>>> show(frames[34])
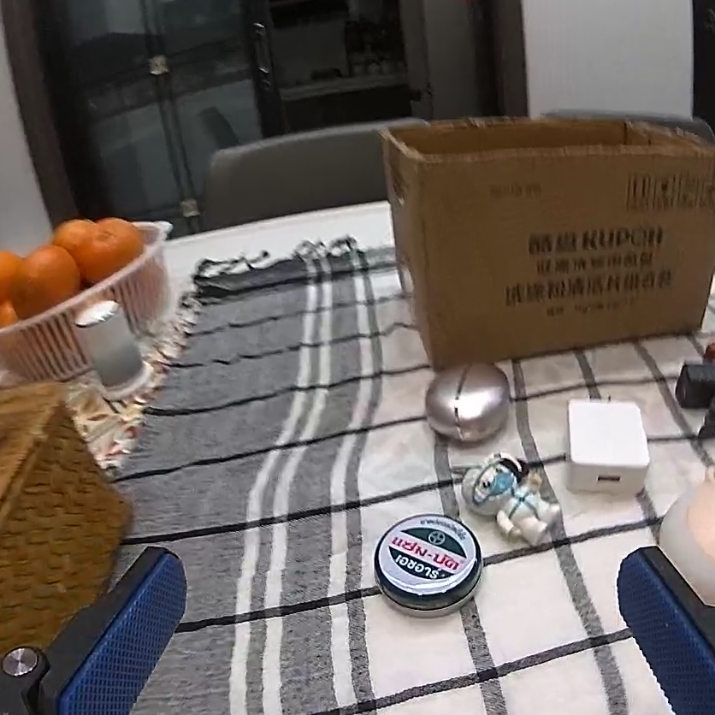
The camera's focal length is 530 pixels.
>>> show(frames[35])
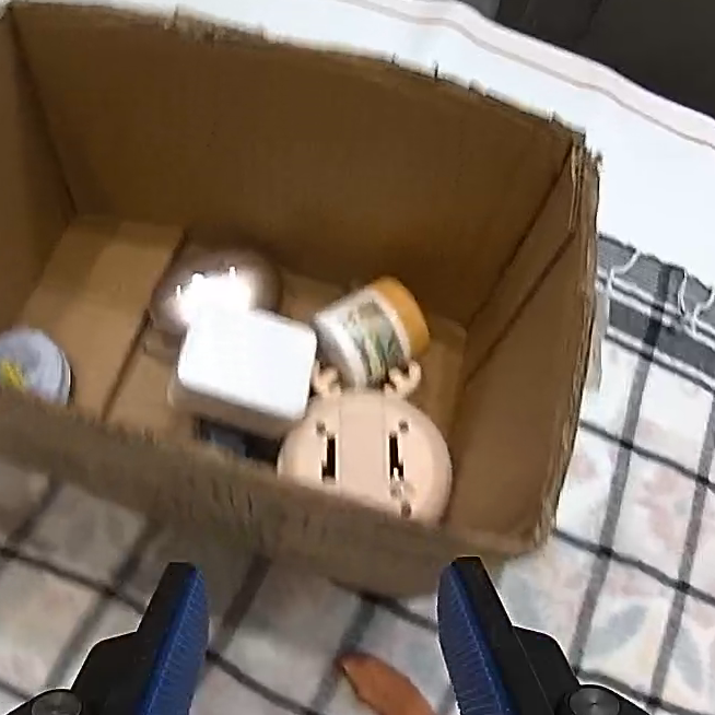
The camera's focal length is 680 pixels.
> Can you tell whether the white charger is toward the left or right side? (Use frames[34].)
Right
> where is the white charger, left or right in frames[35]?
Left
